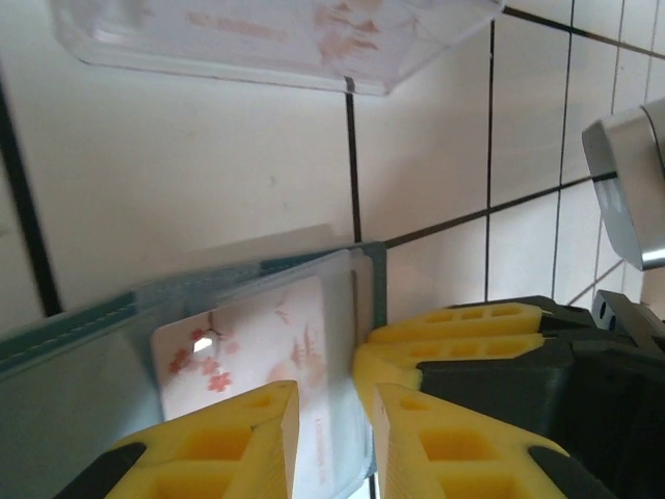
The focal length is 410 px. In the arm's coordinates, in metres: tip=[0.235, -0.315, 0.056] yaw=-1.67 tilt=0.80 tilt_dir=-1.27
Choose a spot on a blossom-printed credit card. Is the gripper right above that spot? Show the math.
Blossom-printed credit card: at (218, 353)
Going straight down, the gripper lands at: (252, 354)
Gap right in the picture ≈ -0.009 m
Gap up in the picture ≈ 0.002 m
Picture right, in the arm's axes = (cos(yaw), sin(yaw)) = (cos(-1.67), sin(-1.67)) = (-0.099, -0.995)
Picture up, in the arm's axes = (-sin(yaw), cos(yaw)) = (0.995, -0.099)
Move = gap right × picture right + gap up × picture up = -0.009 × (-0.099, -0.995) + 0.002 × (0.995, -0.099) = (0.003, 0.009) m
Target = tip + move = (0.235, -0.315) + (0.003, 0.009) = (0.238, -0.306) m
Length of the move = √(0.003² + 0.009²) = 0.009 m
Lined up (within 0.02 m)? 0.009 < 0.02, so yes
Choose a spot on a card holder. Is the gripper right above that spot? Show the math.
Card holder: at (77, 373)
Going straight down, the gripper lands at: (252, 354)
Gap right in the picture ≈ -0.043 m
Gap up in the picture ≈ 0.005 m, ignoring height (the point only appears below the landing spot because of the viewpoint)
Picture right, in the arm's axes = (cos(yaw), sin(yaw)) = (cos(-1.67), sin(-1.67)) = (-0.099, -0.995)
Picture up, in the arm's axes = (-sin(yaw), cos(yaw)) = (0.995, -0.099)
Move = gap right × picture right + gap up × picture up = -0.043 × (-0.099, -0.995) + 0.005 × (0.995, -0.099) = (0.009, 0.042) m
Target = tip + move = (0.235, -0.315) + (0.009, 0.042) = (0.244, -0.273) m
Length of the move = √(0.009² + 0.042²) = 0.043 m
Lined up (within 0.02 m)? 0.043 ≥ 0.02, so no
